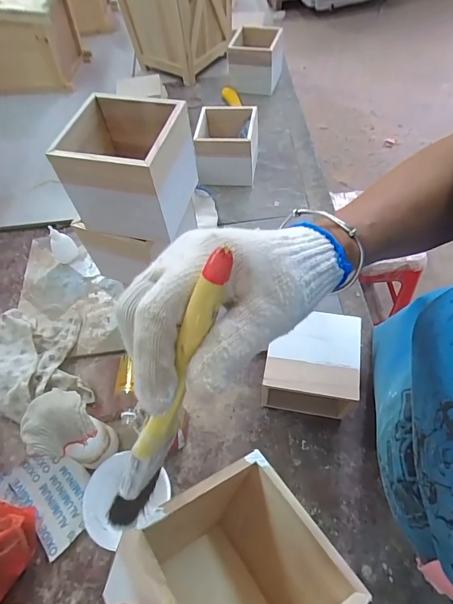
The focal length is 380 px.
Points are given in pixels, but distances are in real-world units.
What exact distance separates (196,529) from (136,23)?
124.6 centimetres

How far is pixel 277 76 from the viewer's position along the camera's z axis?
3.332 feet

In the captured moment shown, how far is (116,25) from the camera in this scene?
4.433 feet

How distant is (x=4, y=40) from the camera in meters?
1.033

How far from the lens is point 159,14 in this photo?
1.006 metres

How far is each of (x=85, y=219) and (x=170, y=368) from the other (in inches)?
14.66

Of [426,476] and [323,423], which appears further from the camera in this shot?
[323,423]

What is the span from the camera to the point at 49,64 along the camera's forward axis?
106.9 cm

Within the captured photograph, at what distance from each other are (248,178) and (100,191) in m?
0.468

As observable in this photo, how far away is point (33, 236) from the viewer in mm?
837

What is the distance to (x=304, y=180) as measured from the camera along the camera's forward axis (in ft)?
2.743

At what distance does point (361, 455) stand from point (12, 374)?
1.800ft

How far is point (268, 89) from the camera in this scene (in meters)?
1.032

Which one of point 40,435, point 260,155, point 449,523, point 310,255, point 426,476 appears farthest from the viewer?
point 260,155

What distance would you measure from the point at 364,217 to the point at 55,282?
65.4 cm

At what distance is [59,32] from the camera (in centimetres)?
105.3

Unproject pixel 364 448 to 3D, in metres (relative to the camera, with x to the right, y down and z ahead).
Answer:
(0.200, 0.212, 0.549)

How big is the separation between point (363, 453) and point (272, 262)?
1.487ft

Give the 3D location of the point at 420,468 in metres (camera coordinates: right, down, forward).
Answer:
(0.153, 0.131, 0.299)

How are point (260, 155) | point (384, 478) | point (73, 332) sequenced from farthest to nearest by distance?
point (260, 155), point (73, 332), point (384, 478)

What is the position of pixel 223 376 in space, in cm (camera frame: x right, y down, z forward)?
(-0.1, 3.6, 18.1)

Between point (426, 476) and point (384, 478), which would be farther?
point (384, 478)

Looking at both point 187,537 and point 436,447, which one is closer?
point 436,447
